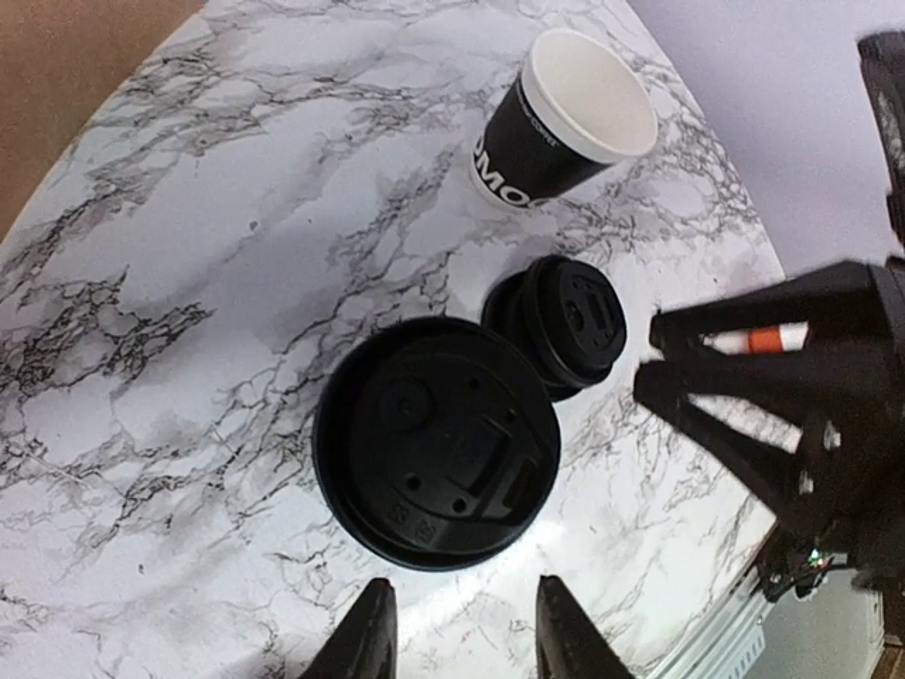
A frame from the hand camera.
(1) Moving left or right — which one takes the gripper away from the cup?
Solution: Left.
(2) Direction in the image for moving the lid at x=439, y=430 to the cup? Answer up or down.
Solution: Up.
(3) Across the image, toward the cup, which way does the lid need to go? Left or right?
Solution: Right.
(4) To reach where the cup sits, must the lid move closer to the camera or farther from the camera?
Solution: Farther.
